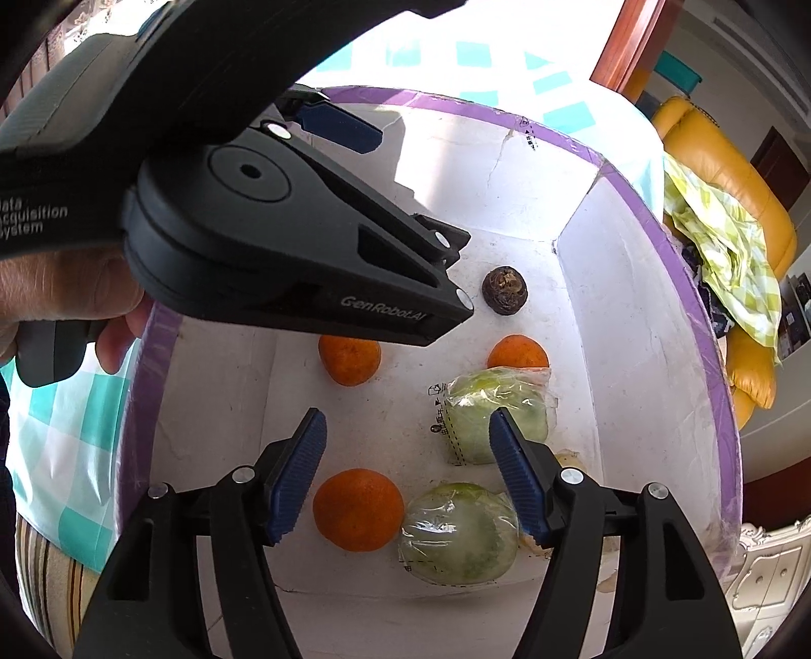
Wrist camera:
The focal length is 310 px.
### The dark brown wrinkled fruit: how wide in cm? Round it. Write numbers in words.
Four centimetres

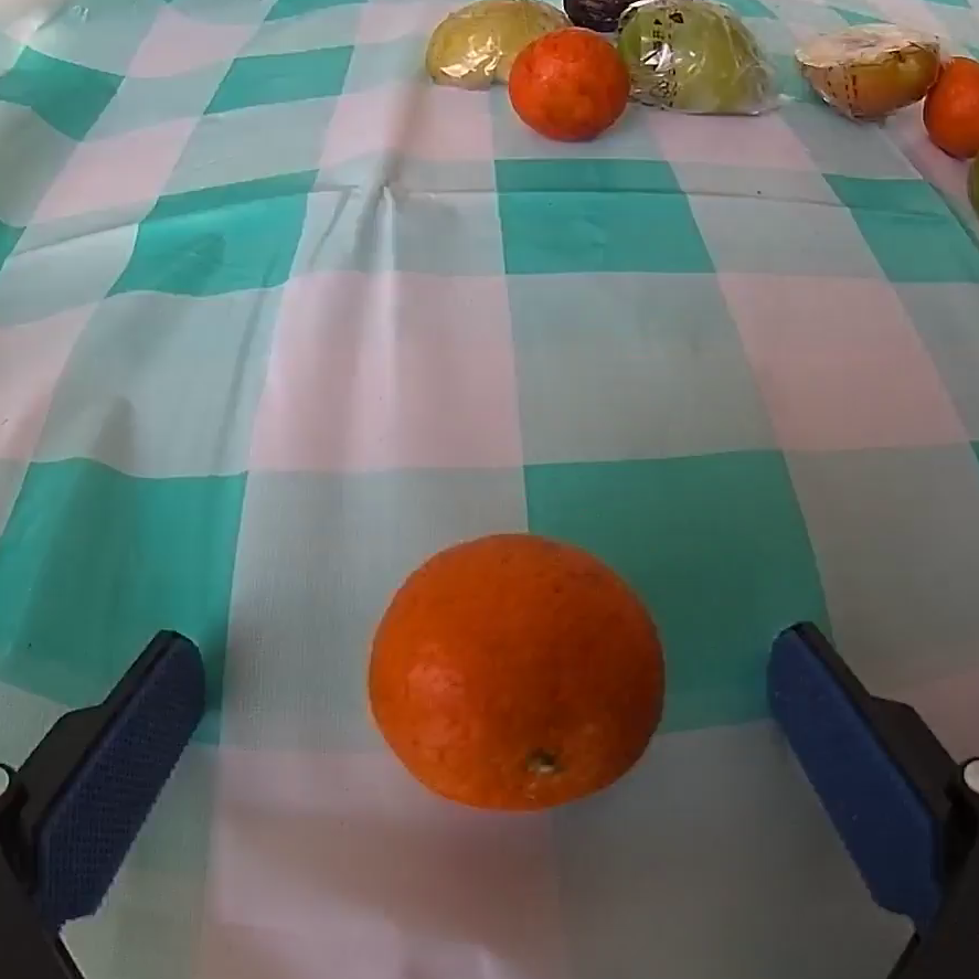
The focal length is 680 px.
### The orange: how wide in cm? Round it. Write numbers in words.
Four centimetres

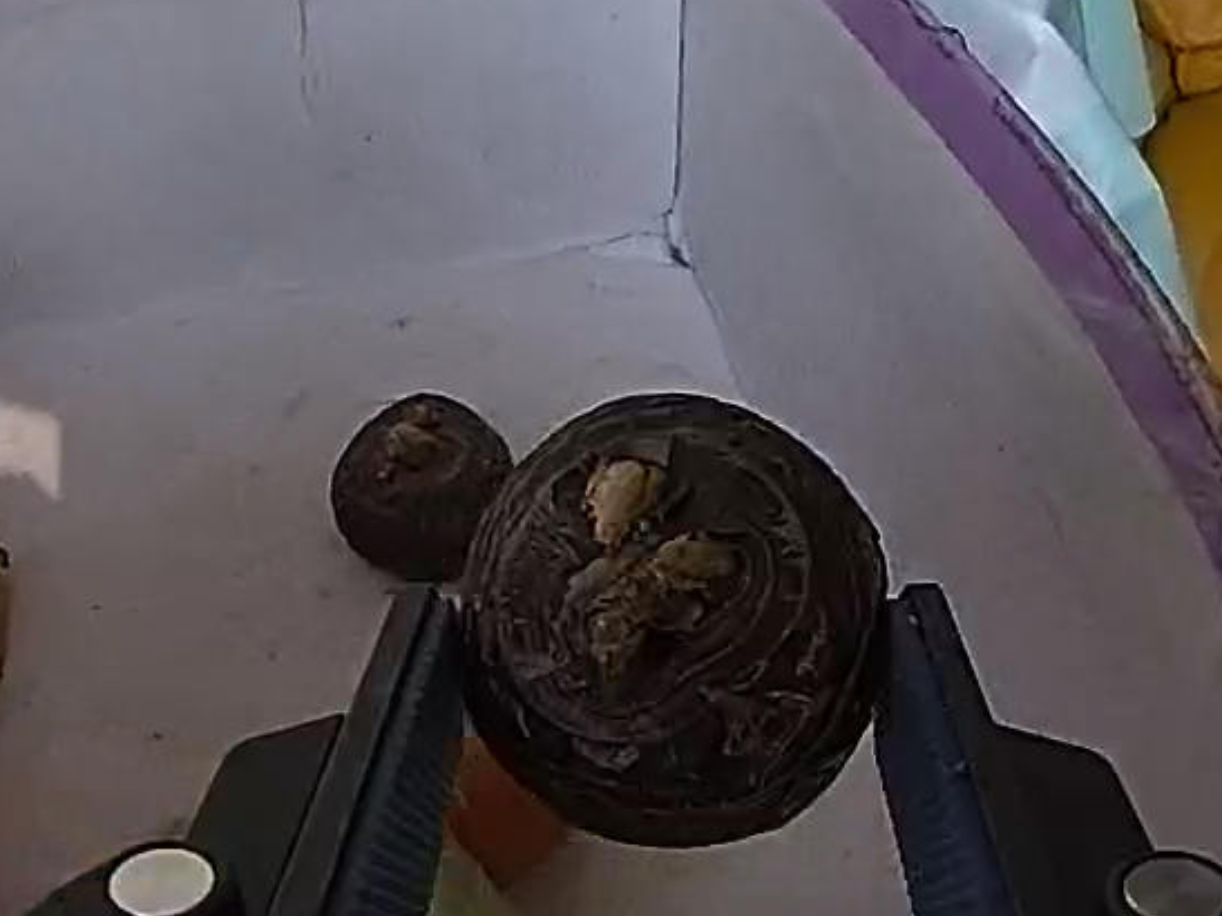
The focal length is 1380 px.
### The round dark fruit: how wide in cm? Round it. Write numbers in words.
Three centimetres

